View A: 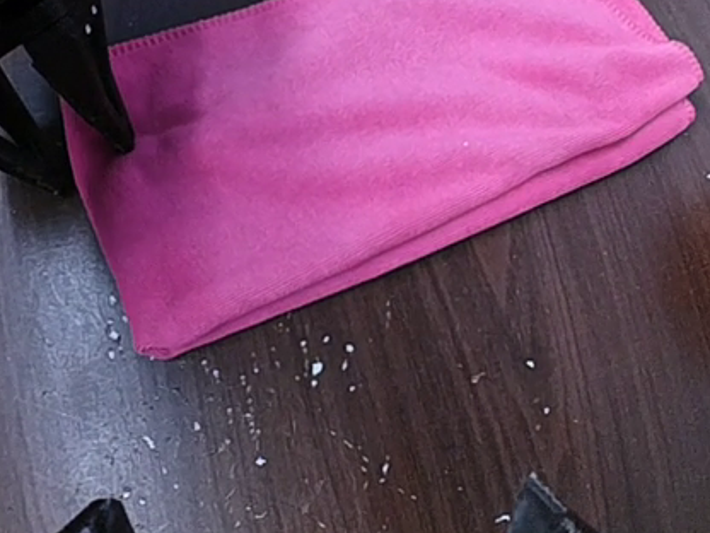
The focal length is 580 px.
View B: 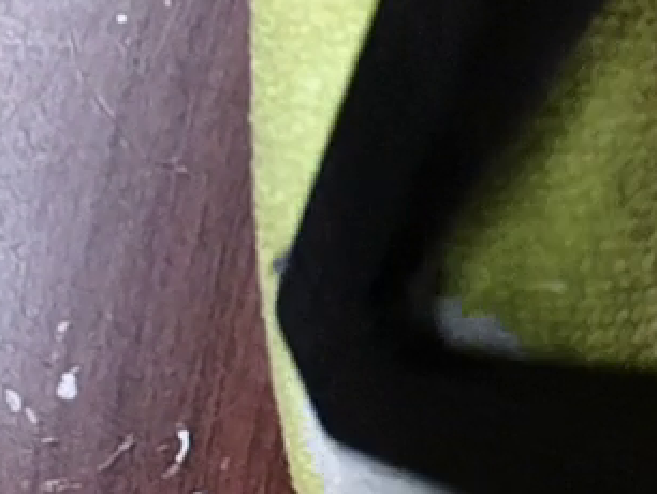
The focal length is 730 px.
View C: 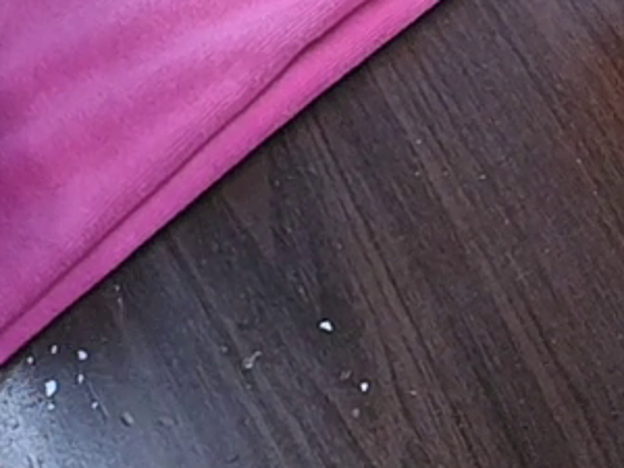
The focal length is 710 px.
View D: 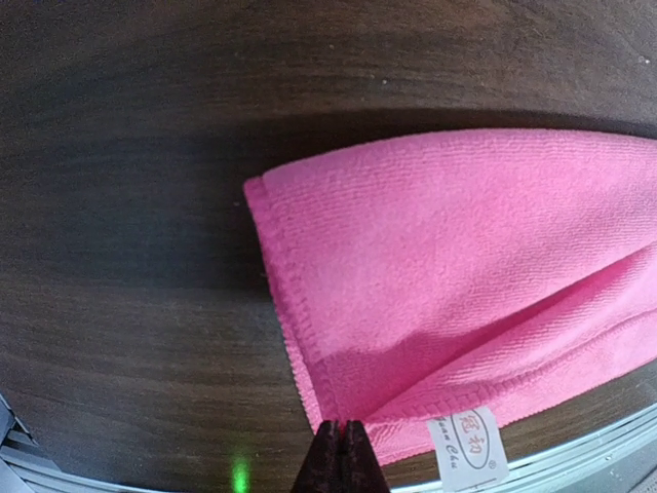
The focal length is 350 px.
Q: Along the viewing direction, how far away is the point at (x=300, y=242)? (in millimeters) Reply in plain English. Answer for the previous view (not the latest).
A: The point at (x=300, y=242) has a depth from the camera of 219 mm.
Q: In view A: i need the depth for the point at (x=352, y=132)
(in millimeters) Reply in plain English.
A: From the lens, the point at (x=352, y=132) is about 247 mm away.
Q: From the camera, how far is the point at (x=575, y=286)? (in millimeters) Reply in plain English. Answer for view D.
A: The camera is separated from the point at (x=575, y=286) by 126 mm.
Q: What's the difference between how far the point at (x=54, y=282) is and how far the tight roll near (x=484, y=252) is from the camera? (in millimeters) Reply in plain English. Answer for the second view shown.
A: Compared with the tight roll near (x=484, y=252), the point at (x=54, y=282) is farther from the lens by 49 mm.
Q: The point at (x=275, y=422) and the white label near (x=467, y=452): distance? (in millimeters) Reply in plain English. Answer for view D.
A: The distance of the point at (x=275, y=422) from the white label near (x=467, y=452) is about 94 mm.
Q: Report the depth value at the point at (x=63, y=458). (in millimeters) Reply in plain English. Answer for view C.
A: The camera's distance to the point at (x=63, y=458) comes out to 208 mm.
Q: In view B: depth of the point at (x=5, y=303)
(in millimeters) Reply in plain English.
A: The depth of the point at (x=5, y=303) is 96 mm.
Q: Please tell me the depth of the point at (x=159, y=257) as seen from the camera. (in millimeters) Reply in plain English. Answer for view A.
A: The z-distance from the camera to the point at (x=159, y=257) is 227 mm.
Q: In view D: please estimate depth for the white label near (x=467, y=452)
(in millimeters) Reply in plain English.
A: The white label near (x=467, y=452) sits 99 mm from the camera.
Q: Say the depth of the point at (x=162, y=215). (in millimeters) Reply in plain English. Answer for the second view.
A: The depth of the point at (x=162, y=215) is 97 mm.
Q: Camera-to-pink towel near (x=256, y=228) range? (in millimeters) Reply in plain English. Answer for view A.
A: From the look of it, the pink towel near (x=256, y=228) is 232 mm from the camera.
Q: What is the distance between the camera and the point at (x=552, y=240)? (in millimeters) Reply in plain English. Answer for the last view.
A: Along the camera's viewing axis, the point at (x=552, y=240) is 112 mm out.
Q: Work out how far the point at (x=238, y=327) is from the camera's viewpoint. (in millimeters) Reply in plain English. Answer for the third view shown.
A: Along the camera's viewing axis, the point at (x=238, y=327) is 214 mm out.
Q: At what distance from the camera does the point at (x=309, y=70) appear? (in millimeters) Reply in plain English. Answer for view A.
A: The estimated depth of the point at (x=309, y=70) from the camera is 254 mm.
